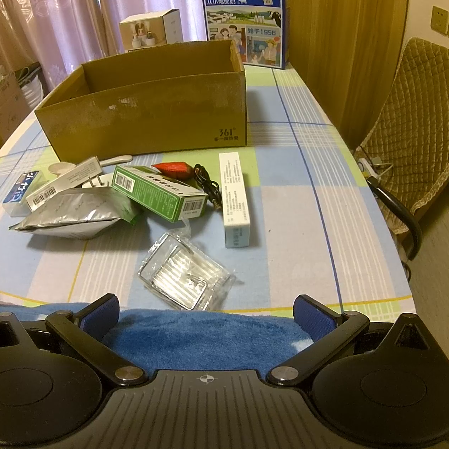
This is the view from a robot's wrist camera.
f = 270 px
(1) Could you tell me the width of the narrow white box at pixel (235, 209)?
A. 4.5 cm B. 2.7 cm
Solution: B
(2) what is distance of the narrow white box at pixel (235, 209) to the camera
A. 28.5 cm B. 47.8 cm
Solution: A
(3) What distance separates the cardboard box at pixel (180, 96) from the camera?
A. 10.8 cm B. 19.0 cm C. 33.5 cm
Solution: C
